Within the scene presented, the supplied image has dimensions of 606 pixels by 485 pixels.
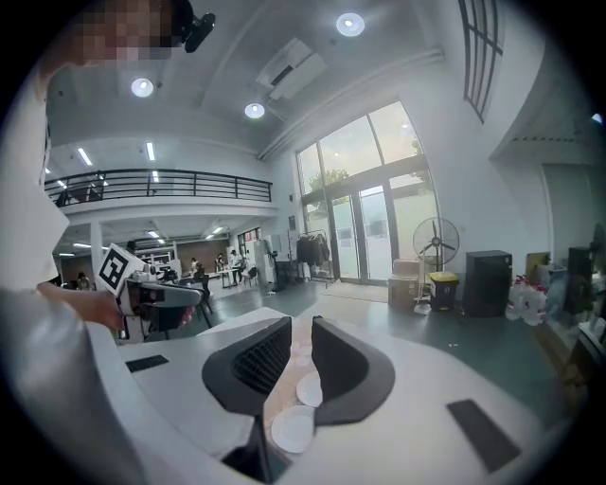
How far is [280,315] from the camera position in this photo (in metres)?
0.967

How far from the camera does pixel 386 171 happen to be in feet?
9.602

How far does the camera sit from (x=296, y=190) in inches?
177.18

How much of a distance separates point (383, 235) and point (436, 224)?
1.289 metres

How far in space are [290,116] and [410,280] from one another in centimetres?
555.1

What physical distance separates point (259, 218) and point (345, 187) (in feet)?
10.905

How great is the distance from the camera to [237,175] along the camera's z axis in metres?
3.999

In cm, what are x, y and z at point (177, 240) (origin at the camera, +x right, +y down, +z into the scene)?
(-480.6, -16.2, 434.0)

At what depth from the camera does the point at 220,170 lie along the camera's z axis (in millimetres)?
3558

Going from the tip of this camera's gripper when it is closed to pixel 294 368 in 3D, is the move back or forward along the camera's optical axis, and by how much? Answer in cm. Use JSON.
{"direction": "forward", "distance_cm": 37.6}

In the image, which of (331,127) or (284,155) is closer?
(331,127)

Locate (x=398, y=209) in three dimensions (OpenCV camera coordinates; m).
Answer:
(2.166, -0.798, 2.880)

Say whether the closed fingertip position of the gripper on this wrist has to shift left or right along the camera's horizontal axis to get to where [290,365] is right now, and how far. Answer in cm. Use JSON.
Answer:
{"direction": "left", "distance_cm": 5.3}

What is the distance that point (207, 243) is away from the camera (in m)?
5.340

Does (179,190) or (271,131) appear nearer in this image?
(179,190)

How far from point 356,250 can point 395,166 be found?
92.17 inches

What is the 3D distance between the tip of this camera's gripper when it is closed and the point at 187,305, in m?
0.198

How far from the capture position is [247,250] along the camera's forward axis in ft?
18.884

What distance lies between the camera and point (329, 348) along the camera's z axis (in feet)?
0.260

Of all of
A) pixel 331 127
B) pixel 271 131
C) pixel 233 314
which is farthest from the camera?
pixel 271 131

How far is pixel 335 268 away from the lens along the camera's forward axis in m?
4.082

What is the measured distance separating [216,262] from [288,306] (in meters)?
4.089

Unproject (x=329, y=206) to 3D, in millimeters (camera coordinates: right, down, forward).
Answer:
(762, -1104, 4073)

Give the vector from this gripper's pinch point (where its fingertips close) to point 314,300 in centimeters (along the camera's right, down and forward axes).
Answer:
(24.6, 121.1, 294.3)

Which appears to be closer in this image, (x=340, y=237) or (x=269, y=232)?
(x=340, y=237)

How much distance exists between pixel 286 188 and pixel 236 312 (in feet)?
13.158

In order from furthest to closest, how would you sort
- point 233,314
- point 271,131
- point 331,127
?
1. point 271,131
2. point 331,127
3. point 233,314
